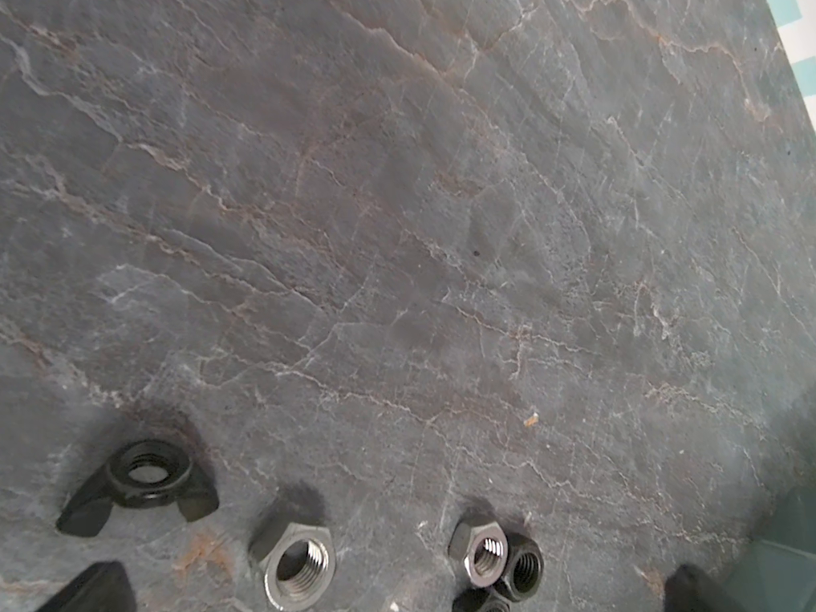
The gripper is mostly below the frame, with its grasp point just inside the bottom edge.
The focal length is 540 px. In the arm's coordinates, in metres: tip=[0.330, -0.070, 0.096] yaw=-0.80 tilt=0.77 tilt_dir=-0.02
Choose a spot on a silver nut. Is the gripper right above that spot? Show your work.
Silver nut: at (297, 563)
Going straight down, the gripper lands at: (235, 482)
Error right in the image ≈ 0.019 m
Error up in the image ≈ -0.027 m
Image right, in the arm's axes = (cos(yaw), sin(yaw)) = (cos(-0.80), sin(-0.80)) = (0.697, -0.717)
Image up, in the arm's axes = (-sin(yaw), cos(yaw)) = (0.717, 0.697)
Move = error right × image right + error up × image up = 0.019 × (0.697, -0.717) + (-0.027) × (0.717, 0.697) = (-0.006, -0.032) m
Target = tip + move = (0.330, -0.070) + (-0.006, -0.032) = (0.324, -0.102) m
Distance to move = √((-0.006)² + (-0.032)²) = 0.033 m
Lined up (within 0.02 m)? 0.033 ≥ 0.02, so no
